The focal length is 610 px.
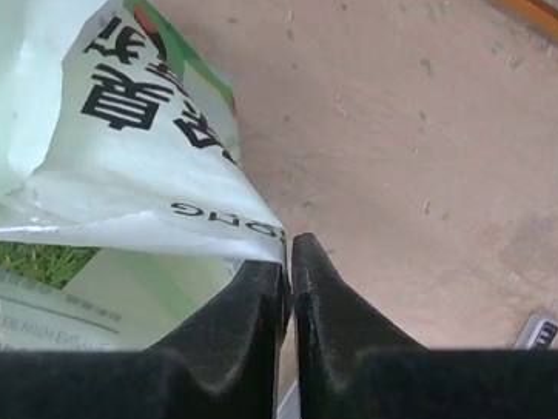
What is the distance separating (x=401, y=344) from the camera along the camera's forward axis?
0.082 metres

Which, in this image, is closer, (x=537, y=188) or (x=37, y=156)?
(x=37, y=156)

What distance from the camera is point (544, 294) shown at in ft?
1.284

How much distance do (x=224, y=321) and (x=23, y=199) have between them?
2.33 inches

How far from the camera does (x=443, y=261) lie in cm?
38.2

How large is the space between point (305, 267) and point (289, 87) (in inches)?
10.15

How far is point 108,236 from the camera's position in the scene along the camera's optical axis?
0.125 m

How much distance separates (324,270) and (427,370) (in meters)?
0.082

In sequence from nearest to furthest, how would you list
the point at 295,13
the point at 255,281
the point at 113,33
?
the point at 255,281, the point at 113,33, the point at 295,13

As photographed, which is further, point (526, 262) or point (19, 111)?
point (526, 262)

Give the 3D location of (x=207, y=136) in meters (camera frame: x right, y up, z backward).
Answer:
(-0.019, 0.020, -0.161)

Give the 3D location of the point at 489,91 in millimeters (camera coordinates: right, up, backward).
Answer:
(132, 74, -373)

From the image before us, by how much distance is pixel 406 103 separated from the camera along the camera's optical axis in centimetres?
36.9

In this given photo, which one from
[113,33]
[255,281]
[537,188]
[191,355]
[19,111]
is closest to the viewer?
[191,355]

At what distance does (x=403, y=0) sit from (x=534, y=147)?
4.91 inches

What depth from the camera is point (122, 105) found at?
0.502 ft

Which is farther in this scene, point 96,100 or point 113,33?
point 113,33

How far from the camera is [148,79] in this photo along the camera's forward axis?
0.167 m

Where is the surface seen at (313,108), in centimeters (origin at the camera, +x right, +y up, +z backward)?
(2.1, 6.1, -36.4)

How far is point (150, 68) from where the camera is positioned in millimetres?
171

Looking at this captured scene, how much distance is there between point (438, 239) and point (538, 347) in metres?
0.095

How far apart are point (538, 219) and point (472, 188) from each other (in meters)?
0.050

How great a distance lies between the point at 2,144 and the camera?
0.423ft
